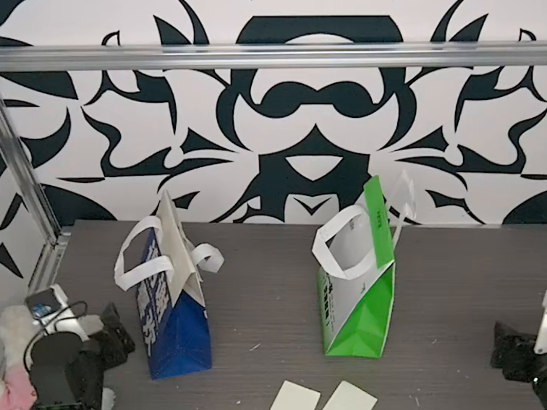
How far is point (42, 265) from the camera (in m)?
1.23
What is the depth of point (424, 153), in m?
1.13
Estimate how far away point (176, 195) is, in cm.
120.3
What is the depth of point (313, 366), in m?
1.01
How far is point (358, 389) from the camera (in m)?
0.98
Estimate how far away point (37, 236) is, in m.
1.25
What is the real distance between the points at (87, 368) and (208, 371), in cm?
37.7
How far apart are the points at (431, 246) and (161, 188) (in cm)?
60.8
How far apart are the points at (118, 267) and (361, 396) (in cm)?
47.9
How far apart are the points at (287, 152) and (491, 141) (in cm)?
41.5
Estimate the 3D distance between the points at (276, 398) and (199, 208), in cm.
49.1
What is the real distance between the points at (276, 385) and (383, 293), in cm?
26.1
